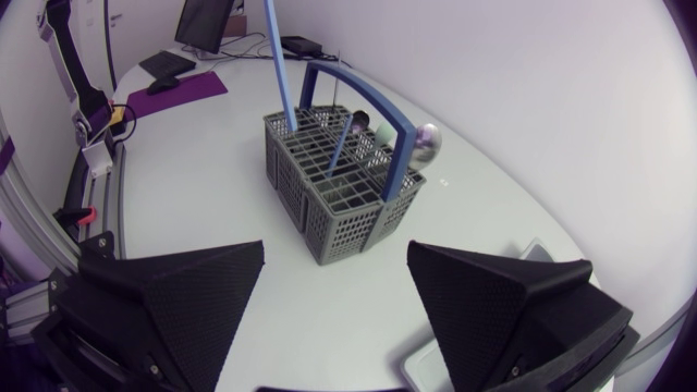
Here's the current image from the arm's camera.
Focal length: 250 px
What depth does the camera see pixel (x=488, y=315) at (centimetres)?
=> About 5.0cm
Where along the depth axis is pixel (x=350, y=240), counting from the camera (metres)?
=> About 0.308m
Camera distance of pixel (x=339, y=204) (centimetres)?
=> About 26.1cm
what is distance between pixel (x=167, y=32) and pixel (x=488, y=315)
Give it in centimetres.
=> About 293.0cm
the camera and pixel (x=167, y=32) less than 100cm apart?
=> No
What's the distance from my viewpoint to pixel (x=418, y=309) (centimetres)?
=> About 30.0cm
